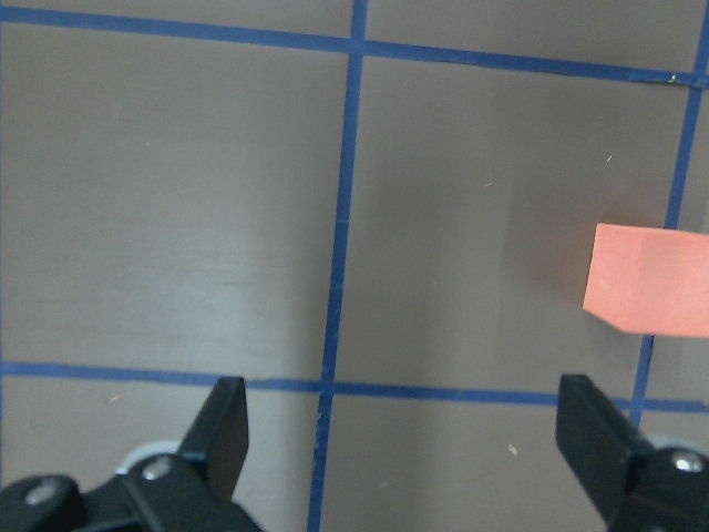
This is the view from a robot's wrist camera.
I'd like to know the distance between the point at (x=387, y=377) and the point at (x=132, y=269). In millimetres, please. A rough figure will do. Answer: around 200 millimeters
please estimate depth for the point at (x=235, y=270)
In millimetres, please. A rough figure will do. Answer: around 372 millimeters
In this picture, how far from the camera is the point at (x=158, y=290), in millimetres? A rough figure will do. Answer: around 371 millimeters
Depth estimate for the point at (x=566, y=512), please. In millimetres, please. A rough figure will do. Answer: around 413 millimeters
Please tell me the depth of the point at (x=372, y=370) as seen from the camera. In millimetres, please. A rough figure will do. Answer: around 388 millimeters
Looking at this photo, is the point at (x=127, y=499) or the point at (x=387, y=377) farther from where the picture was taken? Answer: the point at (x=387, y=377)
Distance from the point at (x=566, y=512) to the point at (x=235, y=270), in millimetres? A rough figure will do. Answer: around 322 millimeters
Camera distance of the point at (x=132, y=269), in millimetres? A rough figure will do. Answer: around 368 millimeters
